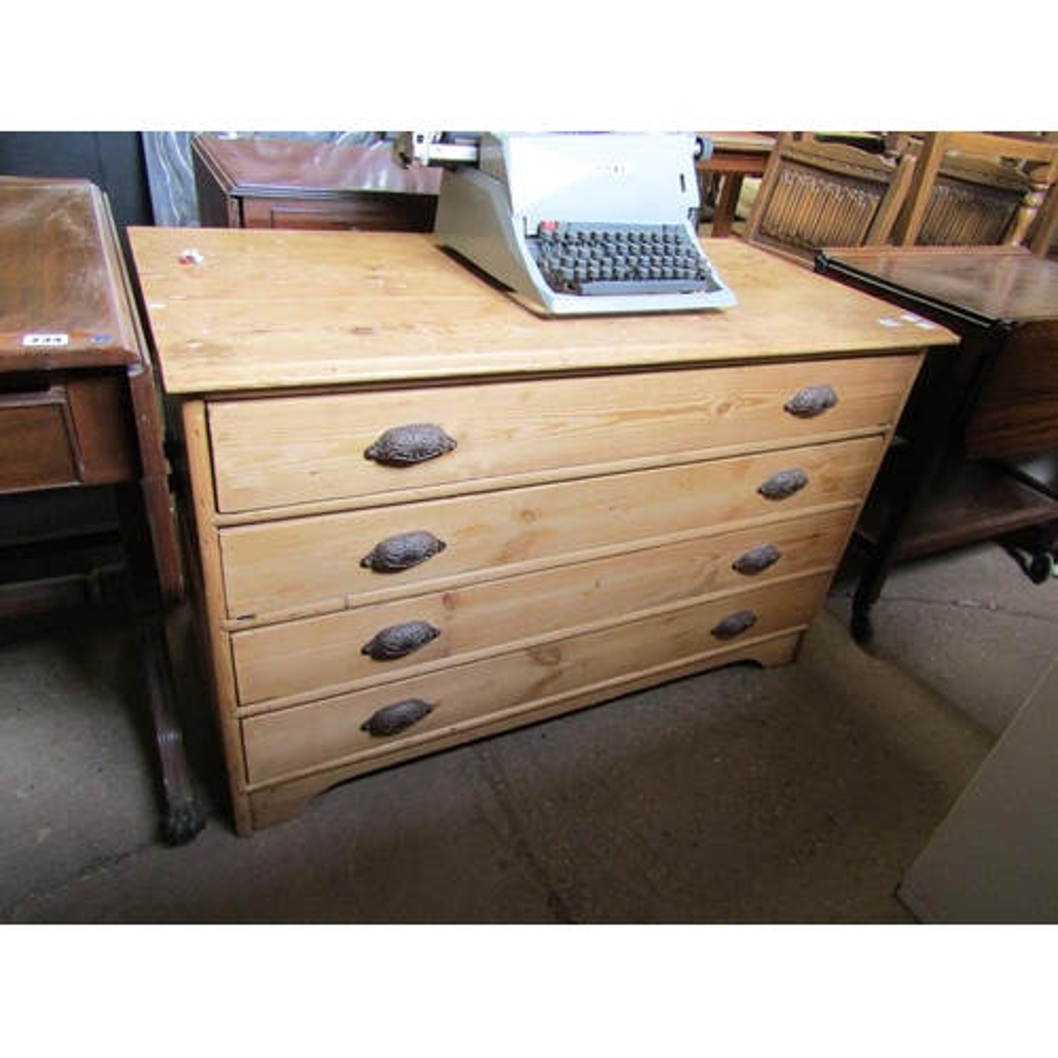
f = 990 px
longest dimension the bottom drawer near column 517, row 680
(Unit: m)
Approx. 0.94 meters.
Please estimate how far the wooden plank top near column 453, row 312 lies from the bottom drawer near column 517, row 680. (Unit: m)
Approx. 0.59 meters.
So how long's the wooden plank top near column 453, row 312 in m?
Approx. 1.04 meters.
Please estimate the real-world length of the typewriter near column 574, row 219, taking its longest visible dimension. (Unit: m)
Approx. 0.51 meters.
Give an estimate of the overall length of the typewriter keyboard near column 621, row 259. (Unit: m)
Approx. 0.25 meters.
